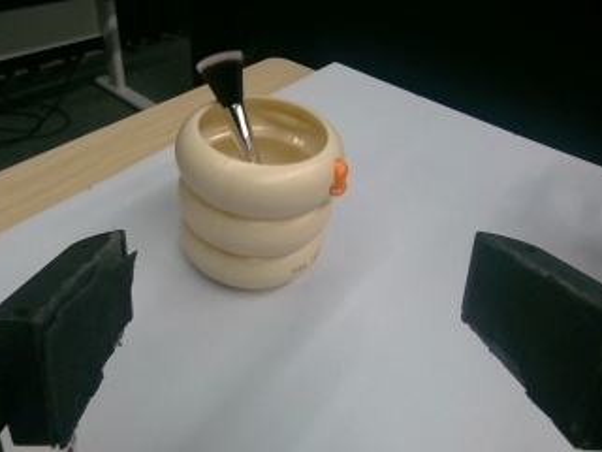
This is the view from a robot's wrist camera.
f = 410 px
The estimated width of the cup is 10.0 cm.
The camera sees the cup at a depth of 22.1 cm.
